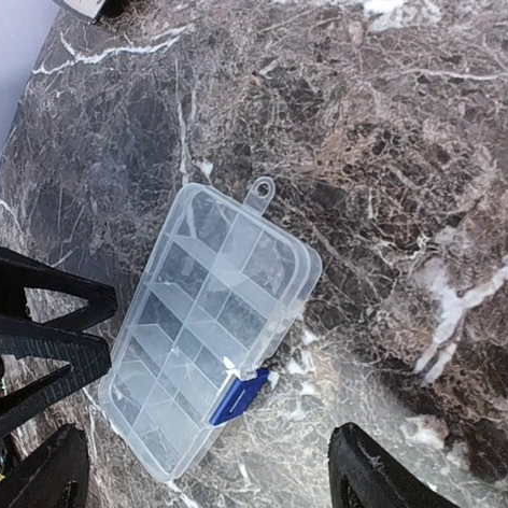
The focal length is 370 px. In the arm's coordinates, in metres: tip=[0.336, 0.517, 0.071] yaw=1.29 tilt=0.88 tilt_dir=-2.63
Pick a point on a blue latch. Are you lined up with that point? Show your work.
Blue latch: pixel (242, 392)
Where the gripper would land, going straight down: (296, 405)
Error right in the picture ~ -0.016 m
Error up in the picture ~ 0.006 m
Picture right, in the arm's axes = (cos(yaw), sin(yaw)) = (cos(1.29), sin(1.29)) = (0.277, 0.961)
Picture up, in the arm's axes = (-sin(yaw), cos(yaw)) = (-0.961, 0.277)
Move = error right * picture right + error up * picture up = -0.016 * (0.277, 0.961) + 0.006 * (-0.961, 0.277) = (-0.010, -0.014) m
Goal = tip + move = (0.336, 0.517) + (-0.010, -0.014) = (0.326, 0.503) m
Distance to move = sqrt((-0.010)**2 + (-0.014)**2) = 0.017 m
Lined up (within 0.02 m)? 0.017 < 0.02, so yes
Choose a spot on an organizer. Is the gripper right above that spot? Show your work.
Organizer: pixel (228, 280)
Where the gripper would land, going straight down: (296, 405)
Error right in the picture ~ -0.024 m
Error up in the picture ~ 0.049 m
Picture right, in the arm's axes = (cos(yaw), sin(yaw)) = (cos(1.29), sin(1.29)) = (0.277, 0.961)
Picture up, in the arm's axes = (-sin(yaw), cos(yaw)) = (-0.961, 0.277)
Move = error right * picture right + error up * picture up = -0.024 * (0.277, 0.961) + 0.049 * (-0.961, 0.277) = (-0.054, -0.009) m
Goal = tip + move = (0.336, 0.517) + (-0.054, -0.009) = (0.282, 0.508) m
Distance to move = sqrt((-0.054)**2 + (-0.009)**2) = 0.055 m
Lined up (within 0.02 m)? 0.055 >= 0.02, so no
